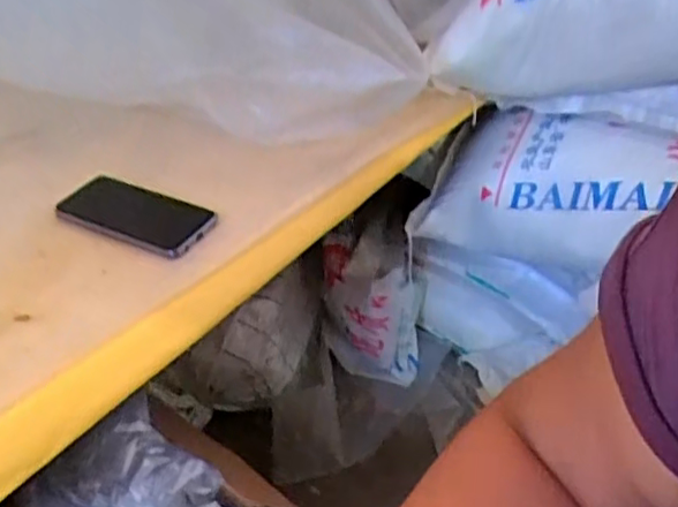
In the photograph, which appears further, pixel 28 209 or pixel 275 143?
pixel 275 143

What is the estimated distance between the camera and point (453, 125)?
38.80 inches

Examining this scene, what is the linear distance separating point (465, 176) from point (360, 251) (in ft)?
1.104

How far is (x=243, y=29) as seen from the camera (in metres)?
0.765

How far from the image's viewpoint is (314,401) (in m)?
1.197

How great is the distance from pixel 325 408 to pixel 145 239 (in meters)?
0.610

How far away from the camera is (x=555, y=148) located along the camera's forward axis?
97.3 centimetres

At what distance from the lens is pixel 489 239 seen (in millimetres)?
1052

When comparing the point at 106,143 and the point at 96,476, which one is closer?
the point at 96,476

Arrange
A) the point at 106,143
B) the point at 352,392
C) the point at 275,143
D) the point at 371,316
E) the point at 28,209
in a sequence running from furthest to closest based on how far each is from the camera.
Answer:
the point at 352,392 > the point at 371,316 > the point at 106,143 > the point at 275,143 > the point at 28,209

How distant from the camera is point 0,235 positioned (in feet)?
2.294

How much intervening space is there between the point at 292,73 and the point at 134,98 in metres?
0.222

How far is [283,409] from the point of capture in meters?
1.216

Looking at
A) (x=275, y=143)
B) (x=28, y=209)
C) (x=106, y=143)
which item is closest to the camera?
(x=28, y=209)

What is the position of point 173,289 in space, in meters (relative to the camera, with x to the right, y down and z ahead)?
(-0.160, 0.035, 0.660)

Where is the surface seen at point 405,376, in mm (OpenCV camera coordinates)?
(127, 236, 1315)

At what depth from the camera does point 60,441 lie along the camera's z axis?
54.6cm

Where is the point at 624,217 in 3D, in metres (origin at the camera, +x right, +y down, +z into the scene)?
(0.377, -0.048, 0.905)

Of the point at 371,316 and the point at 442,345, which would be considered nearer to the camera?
the point at 371,316

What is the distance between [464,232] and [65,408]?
67.9cm

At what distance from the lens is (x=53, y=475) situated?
2.482 ft

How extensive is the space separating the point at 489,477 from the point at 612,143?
2.246ft

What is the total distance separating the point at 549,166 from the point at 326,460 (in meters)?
0.629
